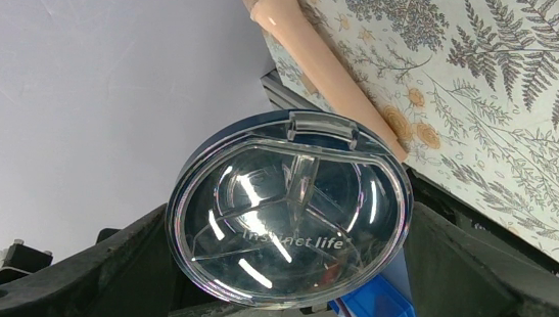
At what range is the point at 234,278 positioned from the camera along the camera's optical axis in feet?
0.461

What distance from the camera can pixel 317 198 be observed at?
13.4 centimetres

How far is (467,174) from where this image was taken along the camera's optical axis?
1.187 ft

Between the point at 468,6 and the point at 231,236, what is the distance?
0.677 feet

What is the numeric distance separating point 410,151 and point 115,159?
44.4 cm

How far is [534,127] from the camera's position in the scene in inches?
10.41

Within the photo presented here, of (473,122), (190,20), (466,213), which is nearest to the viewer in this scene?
(473,122)

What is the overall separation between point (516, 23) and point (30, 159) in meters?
0.605

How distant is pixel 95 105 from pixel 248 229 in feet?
1.802

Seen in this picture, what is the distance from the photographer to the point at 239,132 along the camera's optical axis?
0.126m

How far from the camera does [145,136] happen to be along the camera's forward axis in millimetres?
675

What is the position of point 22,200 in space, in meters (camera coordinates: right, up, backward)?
(-0.360, -0.059, -0.630)

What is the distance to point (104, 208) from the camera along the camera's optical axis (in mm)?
695

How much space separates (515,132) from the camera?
0.282 meters

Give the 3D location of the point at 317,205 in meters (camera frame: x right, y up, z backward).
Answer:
(0.012, -0.014, -0.135)

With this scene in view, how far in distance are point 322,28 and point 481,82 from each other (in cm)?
19.1

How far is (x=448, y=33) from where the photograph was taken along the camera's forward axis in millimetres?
282

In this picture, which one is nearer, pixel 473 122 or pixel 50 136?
pixel 473 122

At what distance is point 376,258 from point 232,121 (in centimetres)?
61.3

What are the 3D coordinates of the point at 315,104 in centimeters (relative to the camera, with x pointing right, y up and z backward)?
(4.7, 7.0, -57.7)

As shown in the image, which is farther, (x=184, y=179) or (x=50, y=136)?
(x=50, y=136)

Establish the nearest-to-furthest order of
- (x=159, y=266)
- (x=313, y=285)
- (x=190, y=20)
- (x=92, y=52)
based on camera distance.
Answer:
(x=159, y=266) → (x=313, y=285) → (x=92, y=52) → (x=190, y=20)

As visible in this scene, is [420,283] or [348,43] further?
[348,43]
